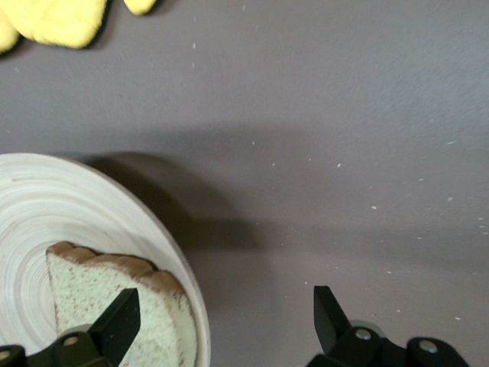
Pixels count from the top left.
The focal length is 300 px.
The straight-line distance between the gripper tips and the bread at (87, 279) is 5.2 inches.
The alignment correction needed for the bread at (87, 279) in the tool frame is 4.4 inches to the left and 0.8 inches down.
